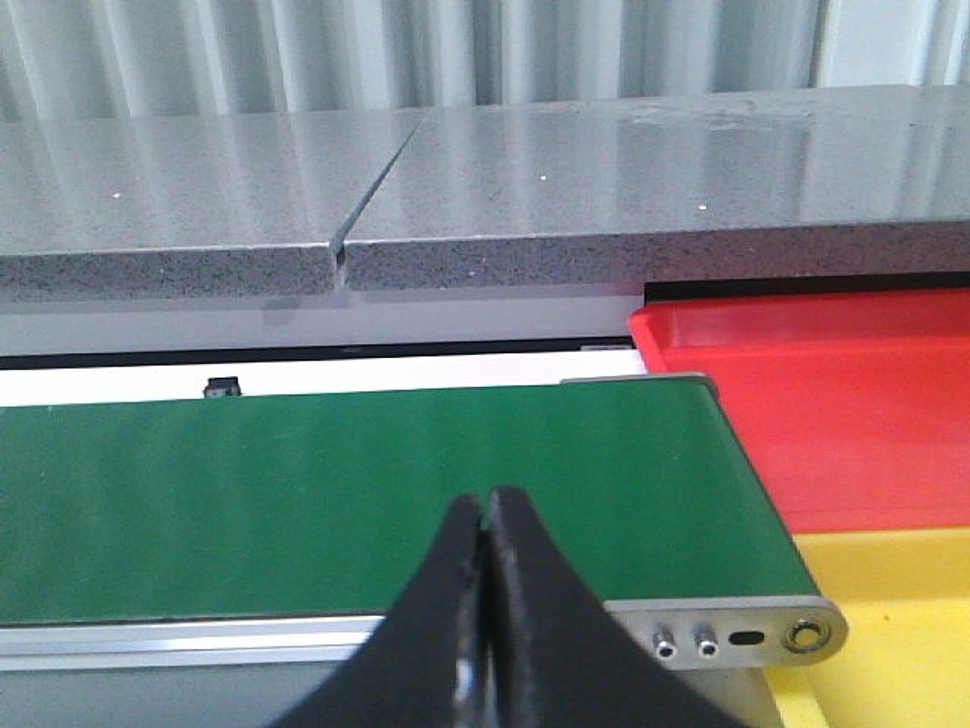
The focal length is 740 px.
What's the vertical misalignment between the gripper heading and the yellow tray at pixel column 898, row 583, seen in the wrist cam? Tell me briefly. 0.143 metres down.
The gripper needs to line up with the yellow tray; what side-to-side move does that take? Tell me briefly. About 0.179 metres right.
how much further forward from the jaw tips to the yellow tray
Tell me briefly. 0.178 metres.
